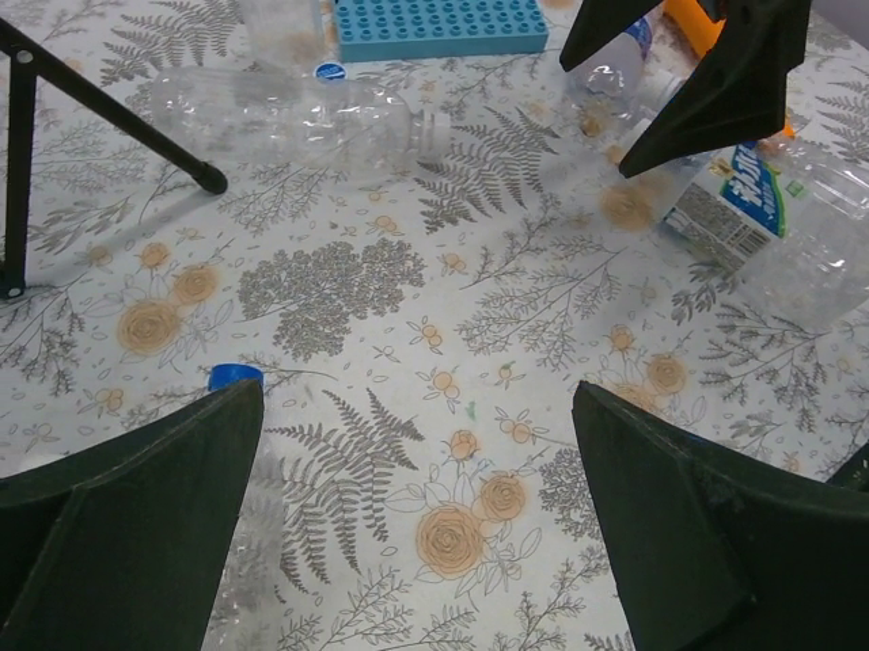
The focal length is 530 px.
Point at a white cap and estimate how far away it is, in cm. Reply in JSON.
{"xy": [436, 136], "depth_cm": 38.8}
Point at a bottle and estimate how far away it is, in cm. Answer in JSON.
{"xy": [342, 125], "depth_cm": 43.8}
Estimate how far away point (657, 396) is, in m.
0.362
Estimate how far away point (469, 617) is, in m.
0.296
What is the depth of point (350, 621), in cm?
29.0
